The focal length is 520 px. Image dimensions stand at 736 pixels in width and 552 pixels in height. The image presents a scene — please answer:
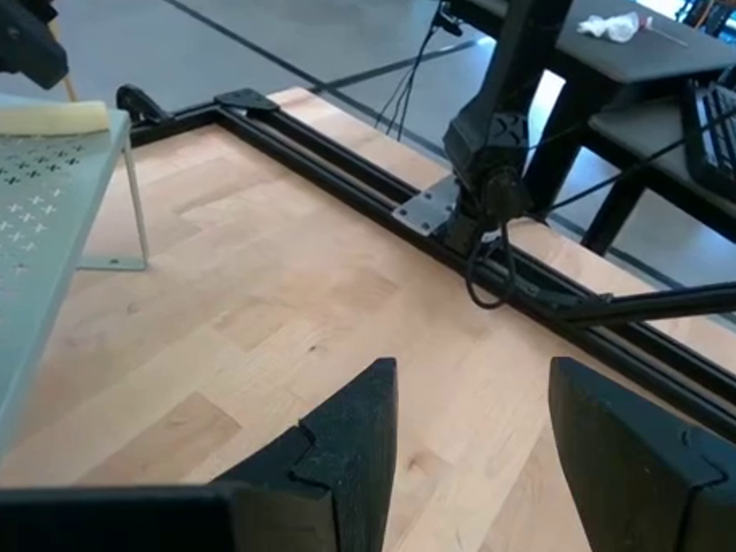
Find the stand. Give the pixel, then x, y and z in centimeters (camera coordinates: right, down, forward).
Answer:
(2, 223), at (-18.9, -2.7, 29.1)

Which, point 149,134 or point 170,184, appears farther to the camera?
point 149,134

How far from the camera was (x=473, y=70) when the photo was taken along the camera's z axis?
3.580 meters

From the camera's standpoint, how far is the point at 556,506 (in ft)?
1.272

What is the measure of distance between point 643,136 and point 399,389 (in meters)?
0.659

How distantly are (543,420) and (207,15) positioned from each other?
11.586 ft

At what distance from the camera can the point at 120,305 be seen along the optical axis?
45.8 cm

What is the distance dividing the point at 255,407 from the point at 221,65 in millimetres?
2820

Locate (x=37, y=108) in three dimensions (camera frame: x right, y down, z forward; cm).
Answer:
(-21.4, -10.9, 36.4)

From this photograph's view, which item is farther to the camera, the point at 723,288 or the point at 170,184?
the point at 170,184

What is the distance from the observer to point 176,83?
2620mm

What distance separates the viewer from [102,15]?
9.848 ft

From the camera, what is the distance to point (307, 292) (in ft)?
1.673

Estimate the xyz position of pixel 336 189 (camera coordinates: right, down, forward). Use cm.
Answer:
(-3.6, -10.3, 63.3)

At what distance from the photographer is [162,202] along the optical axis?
0.566m

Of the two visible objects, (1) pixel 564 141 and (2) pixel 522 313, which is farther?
(1) pixel 564 141

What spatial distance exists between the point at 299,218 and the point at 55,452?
1.050 ft

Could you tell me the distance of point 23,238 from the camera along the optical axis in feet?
0.938
